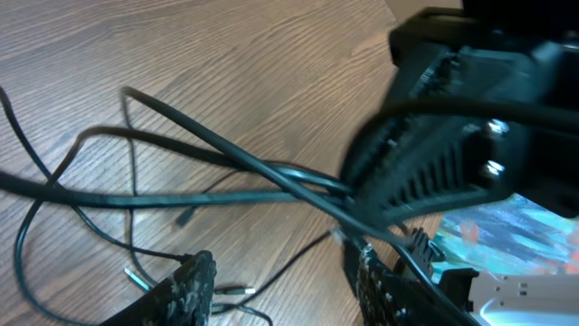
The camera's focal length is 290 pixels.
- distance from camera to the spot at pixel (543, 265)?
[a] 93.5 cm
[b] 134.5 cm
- a
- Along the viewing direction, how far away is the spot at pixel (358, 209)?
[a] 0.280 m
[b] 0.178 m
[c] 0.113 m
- c
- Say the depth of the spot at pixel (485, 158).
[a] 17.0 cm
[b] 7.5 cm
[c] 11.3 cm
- c
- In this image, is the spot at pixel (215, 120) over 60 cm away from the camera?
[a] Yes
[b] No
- b
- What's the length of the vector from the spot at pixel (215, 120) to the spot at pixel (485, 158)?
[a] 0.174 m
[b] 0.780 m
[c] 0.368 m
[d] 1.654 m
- c
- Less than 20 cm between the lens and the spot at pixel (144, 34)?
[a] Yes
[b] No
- b
